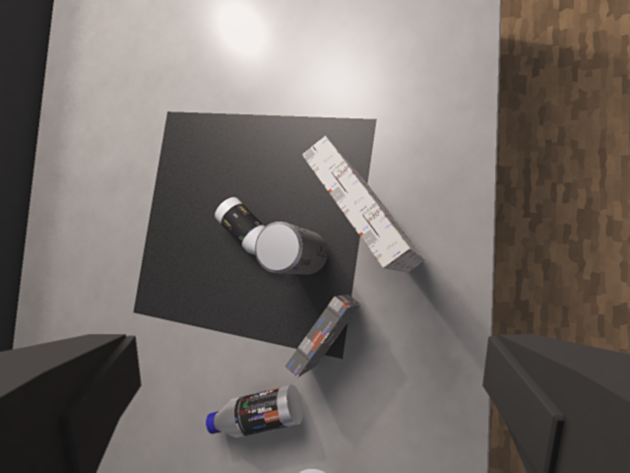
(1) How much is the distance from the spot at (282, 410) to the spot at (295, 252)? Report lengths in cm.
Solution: around 22.7 centimetres
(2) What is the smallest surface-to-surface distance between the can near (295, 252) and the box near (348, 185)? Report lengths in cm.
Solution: around 7.2 centimetres
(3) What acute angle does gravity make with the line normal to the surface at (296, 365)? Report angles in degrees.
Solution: around 0°
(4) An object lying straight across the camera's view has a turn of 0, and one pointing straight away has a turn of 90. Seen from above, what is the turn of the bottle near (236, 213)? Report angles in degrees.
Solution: around 44°
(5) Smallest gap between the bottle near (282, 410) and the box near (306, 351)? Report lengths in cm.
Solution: around 3.7 centimetres
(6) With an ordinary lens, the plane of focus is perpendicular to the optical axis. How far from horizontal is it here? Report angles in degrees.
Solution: around 19°
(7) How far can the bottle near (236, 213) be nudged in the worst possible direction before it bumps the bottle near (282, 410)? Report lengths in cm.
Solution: around 18.0 centimetres
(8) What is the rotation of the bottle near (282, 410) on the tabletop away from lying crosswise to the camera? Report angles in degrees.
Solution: around 16°
